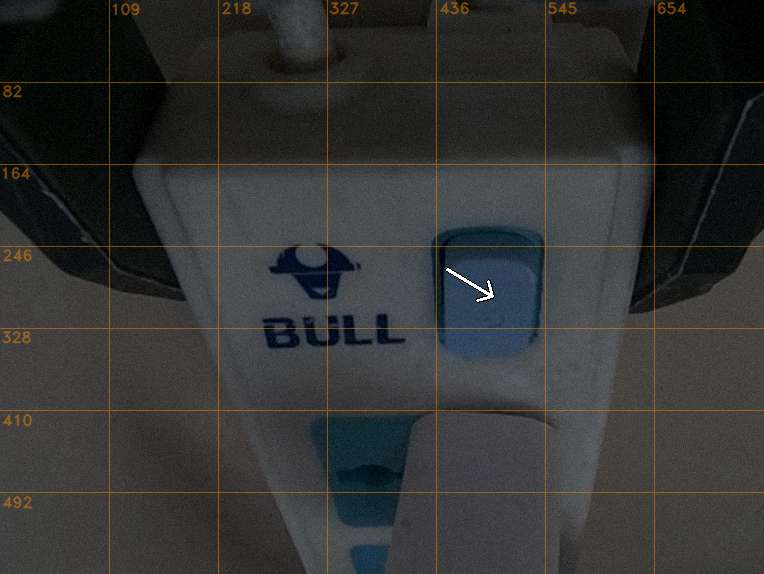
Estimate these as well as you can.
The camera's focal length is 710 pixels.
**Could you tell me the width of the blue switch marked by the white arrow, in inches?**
0.5 in

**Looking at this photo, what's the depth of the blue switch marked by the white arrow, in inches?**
3.2 in

